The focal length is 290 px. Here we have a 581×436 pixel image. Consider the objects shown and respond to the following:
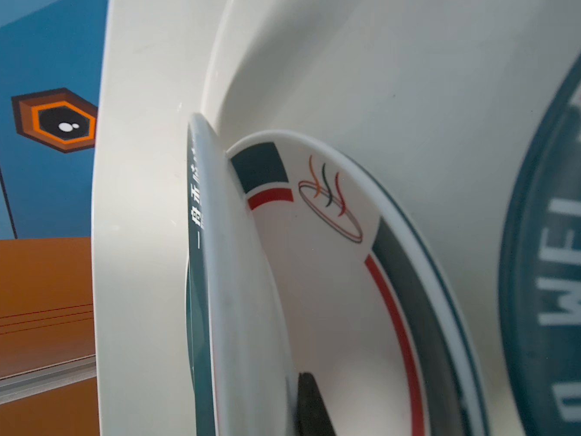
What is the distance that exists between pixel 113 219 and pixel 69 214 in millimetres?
52

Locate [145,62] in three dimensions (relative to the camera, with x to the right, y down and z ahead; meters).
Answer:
(-0.068, -0.068, 0.134)

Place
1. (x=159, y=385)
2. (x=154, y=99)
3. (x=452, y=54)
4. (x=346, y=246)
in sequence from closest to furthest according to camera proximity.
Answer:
(x=452, y=54) → (x=346, y=246) → (x=154, y=99) → (x=159, y=385)

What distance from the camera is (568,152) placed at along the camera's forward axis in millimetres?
65

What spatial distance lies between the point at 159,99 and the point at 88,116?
0.050m

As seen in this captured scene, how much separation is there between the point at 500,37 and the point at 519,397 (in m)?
0.087

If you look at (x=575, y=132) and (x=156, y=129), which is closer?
(x=575, y=132)

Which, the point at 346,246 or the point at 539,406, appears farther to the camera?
the point at 346,246

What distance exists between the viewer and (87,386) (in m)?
0.683

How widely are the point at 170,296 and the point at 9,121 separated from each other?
0.488 ft

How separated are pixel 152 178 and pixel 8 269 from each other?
20.6 cm

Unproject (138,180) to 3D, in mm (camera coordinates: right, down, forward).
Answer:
(-102, -23, 192)

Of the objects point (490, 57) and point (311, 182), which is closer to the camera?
point (490, 57)

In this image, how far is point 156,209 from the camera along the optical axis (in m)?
0.214

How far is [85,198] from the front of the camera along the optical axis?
22.0 centimetres

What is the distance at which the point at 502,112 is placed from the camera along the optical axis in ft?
0.270

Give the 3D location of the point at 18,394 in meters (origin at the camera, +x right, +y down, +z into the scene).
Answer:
(-0.595, 0.361, 0.611)

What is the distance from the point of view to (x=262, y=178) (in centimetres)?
13.3

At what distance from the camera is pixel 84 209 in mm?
232

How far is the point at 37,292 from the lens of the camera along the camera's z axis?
326 millimetres

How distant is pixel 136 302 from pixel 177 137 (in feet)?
0.444

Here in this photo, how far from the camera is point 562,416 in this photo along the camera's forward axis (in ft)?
0.220

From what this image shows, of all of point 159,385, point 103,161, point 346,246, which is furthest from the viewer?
point 159,385
